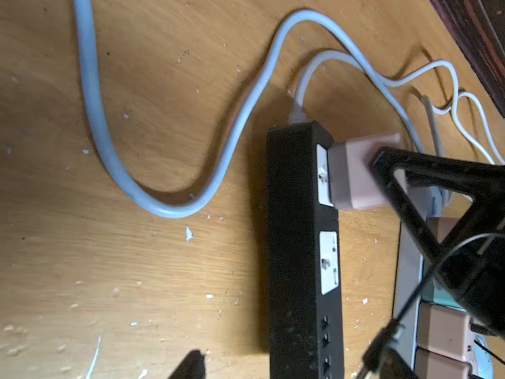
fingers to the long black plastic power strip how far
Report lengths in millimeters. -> Approximately 76 mm.
